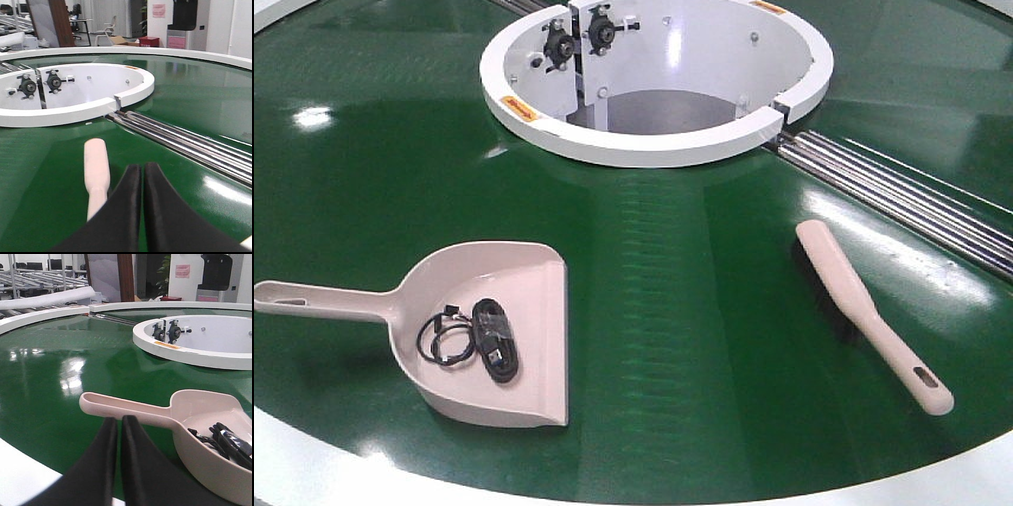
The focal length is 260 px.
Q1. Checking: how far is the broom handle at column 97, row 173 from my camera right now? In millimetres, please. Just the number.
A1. 393

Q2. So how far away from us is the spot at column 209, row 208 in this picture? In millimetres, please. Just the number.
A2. 394

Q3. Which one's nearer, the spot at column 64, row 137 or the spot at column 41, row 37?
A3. spot at column 64, row 137

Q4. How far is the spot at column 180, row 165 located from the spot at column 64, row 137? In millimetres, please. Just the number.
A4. 286

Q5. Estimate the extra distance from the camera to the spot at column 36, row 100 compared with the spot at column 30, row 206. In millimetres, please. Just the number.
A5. 710

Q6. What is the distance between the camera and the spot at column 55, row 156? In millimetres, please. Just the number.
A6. 553

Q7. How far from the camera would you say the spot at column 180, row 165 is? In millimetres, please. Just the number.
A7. 499

